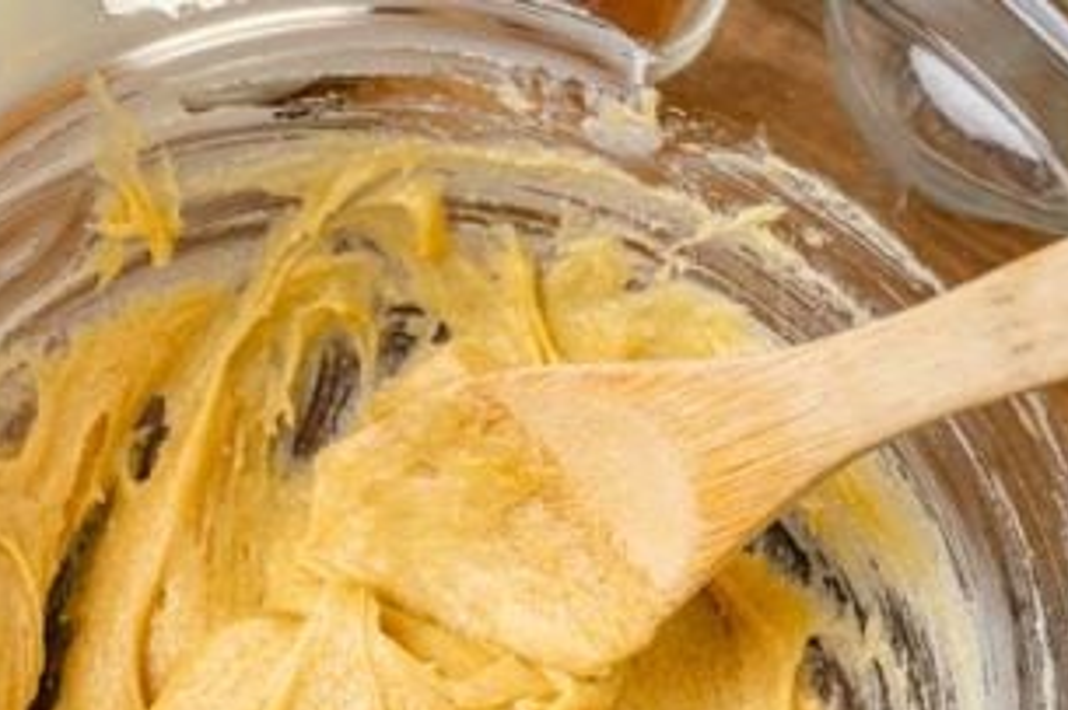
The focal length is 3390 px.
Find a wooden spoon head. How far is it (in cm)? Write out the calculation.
Pixel: (548, 505)
Opposite edges: (313, 526), (800, 480)
Span in pixels = √((800 − 313)² + (526 − 480)²) = 489 px
Actual span ≈ 6.8 cm
Distance from the camera = focal length × actual span ÷ span in pixels = 3390 × 6.8 ÷ 489 = 47.1 cm
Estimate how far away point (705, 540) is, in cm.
45.2
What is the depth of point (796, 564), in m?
0.504
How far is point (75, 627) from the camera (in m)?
0.503
